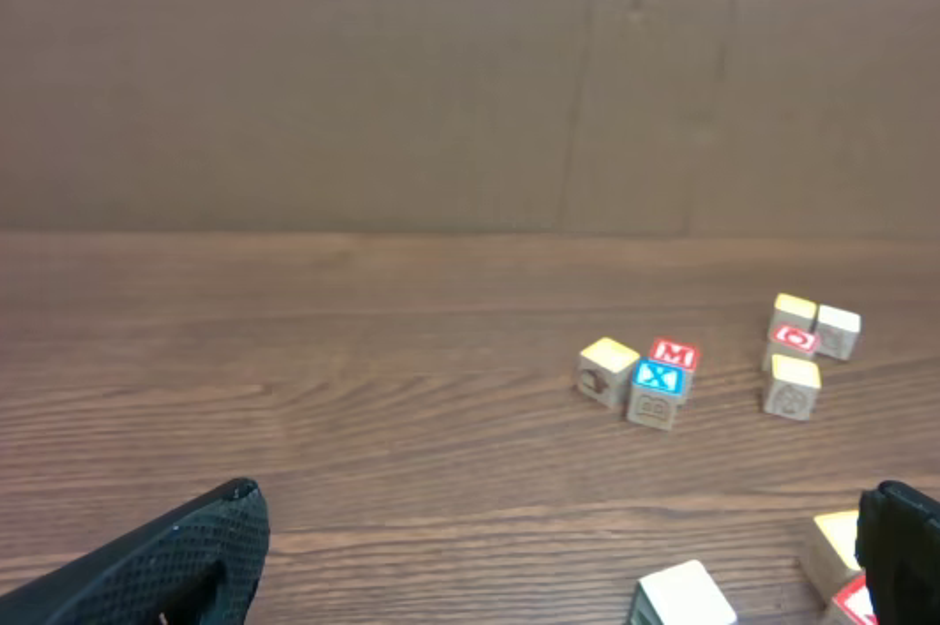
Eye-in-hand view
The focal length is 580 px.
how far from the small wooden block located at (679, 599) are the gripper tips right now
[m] Looks like 0.172 metres.
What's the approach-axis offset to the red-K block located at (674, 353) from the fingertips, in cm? That'd be 27.2 centimetres.
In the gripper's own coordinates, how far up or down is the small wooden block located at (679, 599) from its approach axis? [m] Move 0.139 metres down.
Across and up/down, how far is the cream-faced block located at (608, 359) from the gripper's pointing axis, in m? Shift 0.034 metres to the right and 0.126 metres down.
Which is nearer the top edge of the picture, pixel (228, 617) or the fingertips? The fingertips are closer to the top edge than pixel (228, 617).
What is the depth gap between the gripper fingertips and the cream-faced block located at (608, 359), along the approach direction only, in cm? 25.8 centimetres more.
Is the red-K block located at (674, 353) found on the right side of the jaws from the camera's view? yes
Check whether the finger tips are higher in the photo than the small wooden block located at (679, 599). Yes.
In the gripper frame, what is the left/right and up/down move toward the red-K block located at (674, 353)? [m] The sideways and vertical offset from the gripper's axis to the red-K block located at (674, 353) is 0.080 metres to the right and 0.130 metres down.
